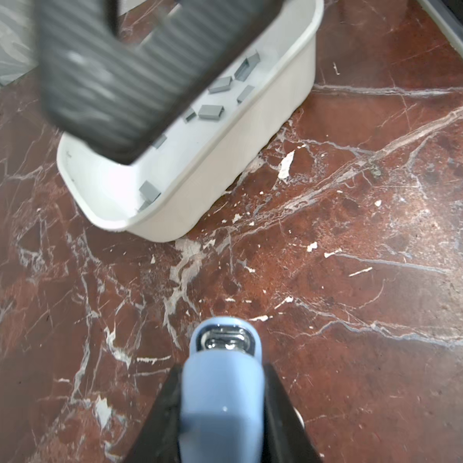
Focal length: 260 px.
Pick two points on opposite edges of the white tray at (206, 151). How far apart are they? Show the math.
Actual span: about 21.8 cm
Edges: (81, 209), (314, 69)
Span in the image = sqrt((314 - 81)^2 + (209 - 69)^2) = 272 px
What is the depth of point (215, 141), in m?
0.179
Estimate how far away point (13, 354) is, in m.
0.265
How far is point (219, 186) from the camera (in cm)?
21.8
